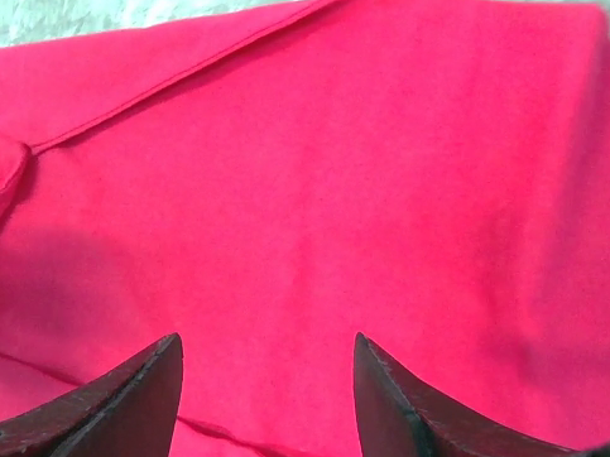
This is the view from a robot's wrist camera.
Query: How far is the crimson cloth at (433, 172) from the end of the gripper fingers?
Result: Roughly 0.121 metres.
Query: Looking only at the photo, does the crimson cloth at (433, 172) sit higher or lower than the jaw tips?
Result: Higher.
